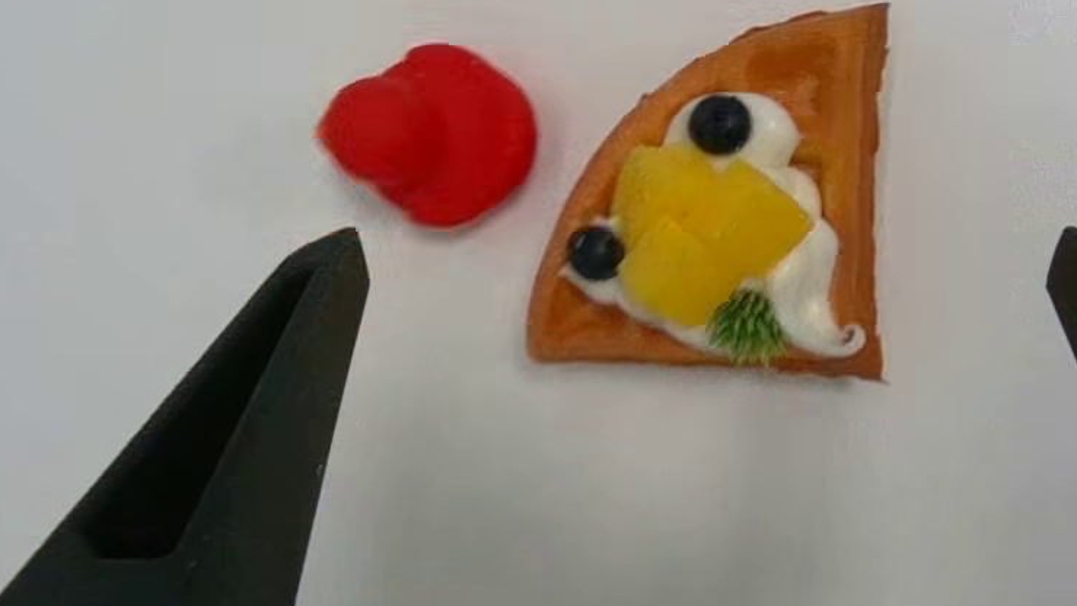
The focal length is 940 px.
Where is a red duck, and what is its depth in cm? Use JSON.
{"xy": [432, 134], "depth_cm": 22.6}
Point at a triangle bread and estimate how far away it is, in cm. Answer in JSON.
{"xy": [730, 204], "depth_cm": 18.8}
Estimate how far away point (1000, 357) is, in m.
0.23
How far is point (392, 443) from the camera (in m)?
0.27
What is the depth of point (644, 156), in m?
0.19
